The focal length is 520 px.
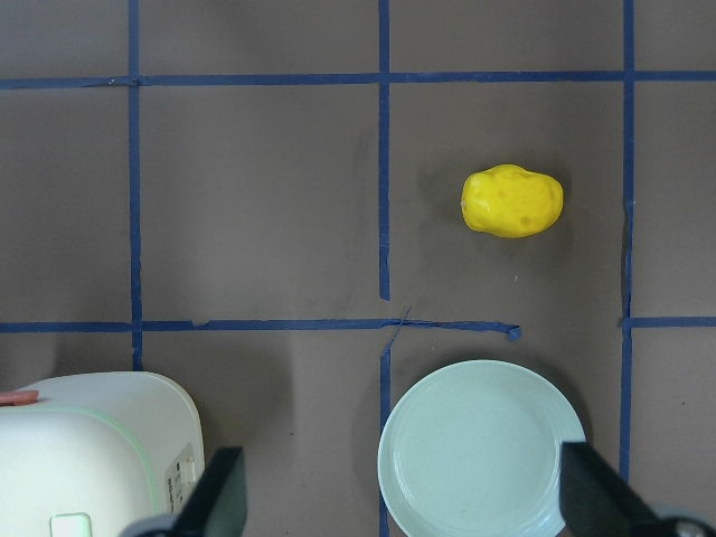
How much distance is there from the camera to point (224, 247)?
1.657 ft

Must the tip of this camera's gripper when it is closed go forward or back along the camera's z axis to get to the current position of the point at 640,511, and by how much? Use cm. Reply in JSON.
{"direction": "back", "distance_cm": 4.8}

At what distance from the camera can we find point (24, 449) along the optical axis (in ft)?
1.094

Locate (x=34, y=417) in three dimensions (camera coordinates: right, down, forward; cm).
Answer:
(-22.3, 10.3, 34.6)

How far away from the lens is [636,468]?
512 millimetres

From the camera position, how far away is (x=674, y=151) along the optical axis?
0.499 metres

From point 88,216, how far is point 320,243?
0.228 metres

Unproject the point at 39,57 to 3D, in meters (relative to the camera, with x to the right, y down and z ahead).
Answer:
(-0.315, -0.201, 0.497)

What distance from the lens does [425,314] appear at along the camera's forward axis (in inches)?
19.97

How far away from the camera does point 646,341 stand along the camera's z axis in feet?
1.661

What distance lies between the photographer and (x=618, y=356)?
1.664 feet

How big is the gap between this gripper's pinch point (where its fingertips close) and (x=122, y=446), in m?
0.267

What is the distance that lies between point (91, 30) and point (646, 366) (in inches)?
24.85

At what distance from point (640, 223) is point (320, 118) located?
32.7 cm

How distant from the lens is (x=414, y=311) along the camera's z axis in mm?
507

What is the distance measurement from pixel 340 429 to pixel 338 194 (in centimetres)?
23.2

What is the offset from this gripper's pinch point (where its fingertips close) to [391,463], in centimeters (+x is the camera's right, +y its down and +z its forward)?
(1.5, 13.2, 34.0)

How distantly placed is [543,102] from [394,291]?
23.2cm

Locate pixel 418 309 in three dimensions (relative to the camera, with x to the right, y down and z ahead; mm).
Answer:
(53, 43, 507)

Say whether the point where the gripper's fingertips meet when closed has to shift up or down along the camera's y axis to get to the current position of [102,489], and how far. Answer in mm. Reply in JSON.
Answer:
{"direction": "down", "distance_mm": 86}

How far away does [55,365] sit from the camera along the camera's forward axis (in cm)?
51.1

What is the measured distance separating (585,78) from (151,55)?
16.47 inches
